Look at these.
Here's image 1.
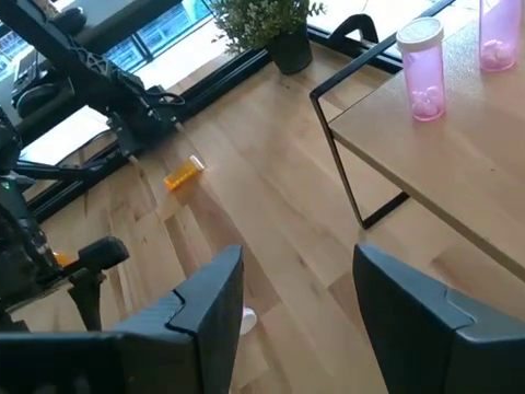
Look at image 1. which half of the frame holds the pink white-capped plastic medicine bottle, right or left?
right
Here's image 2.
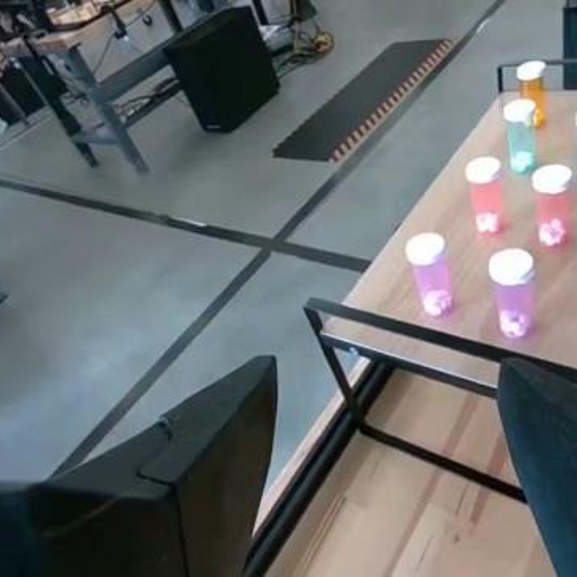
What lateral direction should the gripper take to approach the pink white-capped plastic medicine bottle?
right
